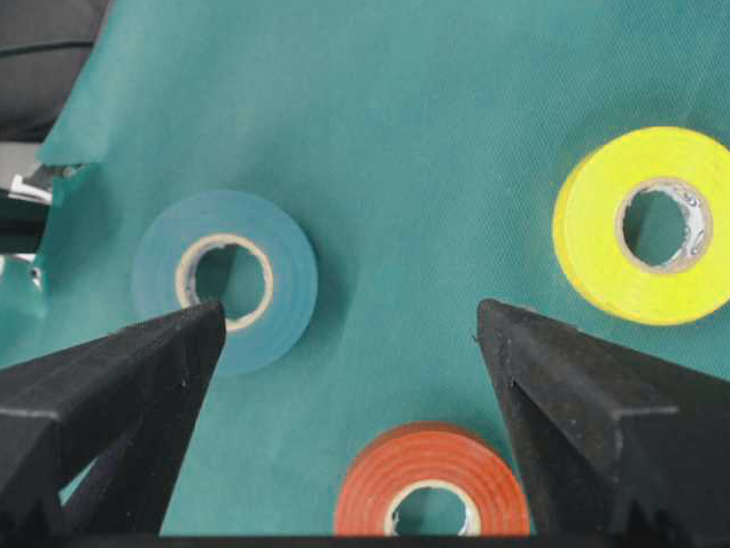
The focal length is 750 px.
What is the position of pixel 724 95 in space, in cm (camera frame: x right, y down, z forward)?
(13.7, -6.8, 28.4)

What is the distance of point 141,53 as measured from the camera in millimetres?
284

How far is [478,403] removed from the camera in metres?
0.29

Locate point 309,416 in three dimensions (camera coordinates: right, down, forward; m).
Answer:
(-0.022, 0.057, 0.295)

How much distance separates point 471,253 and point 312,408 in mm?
87

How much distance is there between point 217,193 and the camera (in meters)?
0.27

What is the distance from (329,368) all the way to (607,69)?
0.16m

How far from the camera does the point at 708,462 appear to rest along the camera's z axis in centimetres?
7.9

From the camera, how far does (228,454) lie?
296mm

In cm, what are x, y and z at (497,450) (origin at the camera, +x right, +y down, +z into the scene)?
(5.2, 7.0, 29.4)

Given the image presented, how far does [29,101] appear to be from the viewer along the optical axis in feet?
0.94

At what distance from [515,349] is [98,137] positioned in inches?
8.60

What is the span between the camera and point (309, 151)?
11.29 inches

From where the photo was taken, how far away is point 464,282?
0.951 ft

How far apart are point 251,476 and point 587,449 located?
223mm

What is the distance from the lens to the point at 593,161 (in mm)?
269

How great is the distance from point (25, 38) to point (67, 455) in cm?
24.8

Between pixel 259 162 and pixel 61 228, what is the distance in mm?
79
